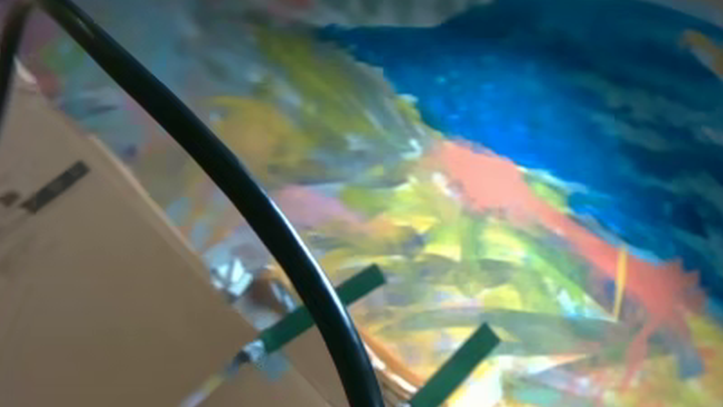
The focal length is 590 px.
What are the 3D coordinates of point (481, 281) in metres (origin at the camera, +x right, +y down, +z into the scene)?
(0.236, 0.152, 1.136)

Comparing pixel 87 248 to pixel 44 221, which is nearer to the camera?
pixel 44 221

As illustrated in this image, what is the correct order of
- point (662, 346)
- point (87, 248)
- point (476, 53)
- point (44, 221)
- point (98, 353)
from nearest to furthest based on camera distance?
point (44, 221) < point (87, 248) < point (98, 353) < point (662, 346) < point (476, 53)

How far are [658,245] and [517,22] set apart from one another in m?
0.526

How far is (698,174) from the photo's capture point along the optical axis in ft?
3.466

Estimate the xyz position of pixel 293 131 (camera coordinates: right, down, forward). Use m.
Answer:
(-0.146, -0.157, 1.303)

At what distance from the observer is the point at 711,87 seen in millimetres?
1029

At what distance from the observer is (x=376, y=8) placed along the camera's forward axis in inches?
52.56

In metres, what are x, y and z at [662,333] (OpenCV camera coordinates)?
(0.551, 0.238, 1.038)

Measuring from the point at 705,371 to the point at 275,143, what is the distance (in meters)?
0.947

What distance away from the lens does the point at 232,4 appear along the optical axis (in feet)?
4.653

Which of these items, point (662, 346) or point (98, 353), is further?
point (662, 346)

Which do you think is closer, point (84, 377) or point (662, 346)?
point (84, 377)

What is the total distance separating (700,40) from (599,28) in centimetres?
17.9

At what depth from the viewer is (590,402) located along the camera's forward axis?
1.016 meters

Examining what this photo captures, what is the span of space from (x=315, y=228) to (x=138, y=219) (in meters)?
0.568

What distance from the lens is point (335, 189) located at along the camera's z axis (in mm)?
1240

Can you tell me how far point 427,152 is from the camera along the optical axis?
1.262 m

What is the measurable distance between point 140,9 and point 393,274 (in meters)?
0.878

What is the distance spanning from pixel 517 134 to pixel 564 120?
9.8 cm

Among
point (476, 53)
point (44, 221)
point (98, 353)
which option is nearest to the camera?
point (44, 221)

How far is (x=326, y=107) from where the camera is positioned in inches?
51.93

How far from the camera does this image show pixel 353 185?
124.2 cm
